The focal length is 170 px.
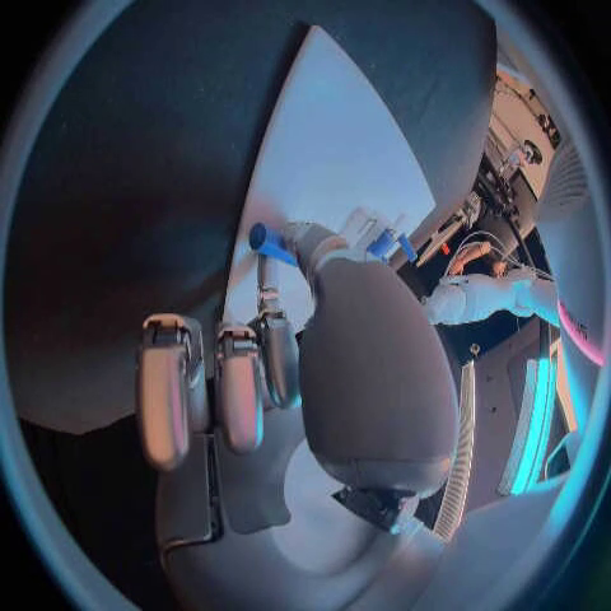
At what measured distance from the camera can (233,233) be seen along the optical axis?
0.329 feet

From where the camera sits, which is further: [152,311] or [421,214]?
[421,214]

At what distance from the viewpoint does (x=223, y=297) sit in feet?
0.470

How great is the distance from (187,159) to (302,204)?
7.5 cm

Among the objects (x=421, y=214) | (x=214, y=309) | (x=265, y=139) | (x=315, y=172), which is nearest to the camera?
(x=265, y=139)

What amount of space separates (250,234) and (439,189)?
340 millimetres

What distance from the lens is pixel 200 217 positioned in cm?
7.8

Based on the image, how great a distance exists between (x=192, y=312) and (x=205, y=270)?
4.4cm

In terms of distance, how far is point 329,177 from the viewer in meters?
0.102

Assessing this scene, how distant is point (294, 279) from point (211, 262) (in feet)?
0.323

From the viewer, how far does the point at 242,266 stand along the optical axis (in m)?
0.123

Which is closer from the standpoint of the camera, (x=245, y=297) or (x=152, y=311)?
(x=152, y=311)

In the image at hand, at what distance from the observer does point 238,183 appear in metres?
0.077

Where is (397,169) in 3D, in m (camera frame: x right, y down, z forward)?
(0.093, -0.105, 0.130)

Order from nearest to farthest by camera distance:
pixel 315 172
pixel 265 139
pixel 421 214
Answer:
1. pixel 265 139
2. pixel 315 172
3. pixel 421 214

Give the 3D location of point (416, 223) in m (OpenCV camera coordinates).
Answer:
(0.243, -0.138, 0.297)

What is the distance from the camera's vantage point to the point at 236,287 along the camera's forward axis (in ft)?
0.452

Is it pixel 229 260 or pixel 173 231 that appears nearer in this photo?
pixel 173 231

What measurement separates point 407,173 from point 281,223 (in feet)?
0.481

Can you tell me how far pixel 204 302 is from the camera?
0.132 m

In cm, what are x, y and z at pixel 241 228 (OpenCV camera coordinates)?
(-3.6, -3.8, 9.7)

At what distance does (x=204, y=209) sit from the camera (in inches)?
2.99

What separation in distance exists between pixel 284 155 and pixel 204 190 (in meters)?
0.043
